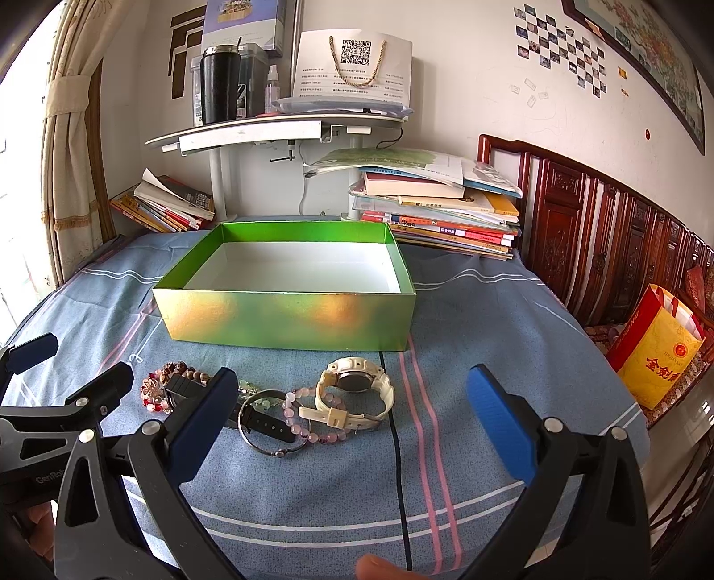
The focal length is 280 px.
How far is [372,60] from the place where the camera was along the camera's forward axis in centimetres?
41.1

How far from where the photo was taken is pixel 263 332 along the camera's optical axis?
0.27 metres

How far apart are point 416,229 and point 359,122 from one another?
22.0cm

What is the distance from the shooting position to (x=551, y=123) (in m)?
0.54

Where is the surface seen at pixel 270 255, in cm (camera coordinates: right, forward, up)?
(-13.8, 44.2, 5.7)

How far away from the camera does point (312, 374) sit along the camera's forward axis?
0.26 meters

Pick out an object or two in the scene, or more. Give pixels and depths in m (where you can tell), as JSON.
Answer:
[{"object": "carved wooden headboard", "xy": [603, 249]}, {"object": "cream watch", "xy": [355, 381], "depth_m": 0.230}, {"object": "black watch", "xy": [267, 422], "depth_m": 0.198}, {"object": "pink bead bracelet", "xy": [307, 428]}, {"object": "thin black cable", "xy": [396, 446]}, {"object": "open green box", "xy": [286, 319], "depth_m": 0.261}]

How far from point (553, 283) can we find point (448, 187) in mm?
635

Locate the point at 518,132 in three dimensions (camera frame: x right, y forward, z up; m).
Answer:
(0.466, 0.577, 0.444)

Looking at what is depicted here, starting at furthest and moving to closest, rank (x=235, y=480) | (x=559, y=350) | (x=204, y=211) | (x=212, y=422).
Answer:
(x=204, y=211) → (x=559, y=350) → (x=235, y=480) → (x=212, y=422)

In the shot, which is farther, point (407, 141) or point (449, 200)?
point (407, 141)

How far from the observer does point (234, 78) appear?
347 mm

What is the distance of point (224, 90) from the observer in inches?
13.79

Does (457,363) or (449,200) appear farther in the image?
(449,200)

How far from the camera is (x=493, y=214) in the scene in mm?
444

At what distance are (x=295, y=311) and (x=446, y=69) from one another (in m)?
0.70

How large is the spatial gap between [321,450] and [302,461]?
18 millimetres

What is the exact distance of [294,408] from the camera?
213mm
